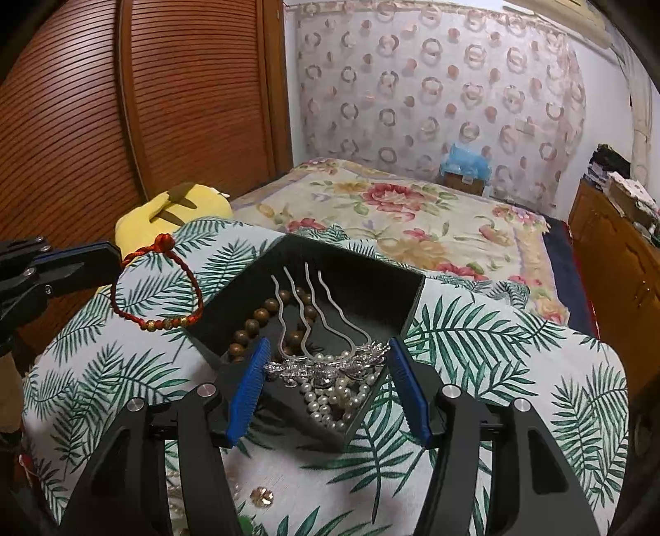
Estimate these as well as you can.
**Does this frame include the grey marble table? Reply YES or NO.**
NO.

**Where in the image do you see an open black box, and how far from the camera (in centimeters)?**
(371, 289), 20.6 cm

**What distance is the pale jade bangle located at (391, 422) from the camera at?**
I can't see the pale jade bangle here.

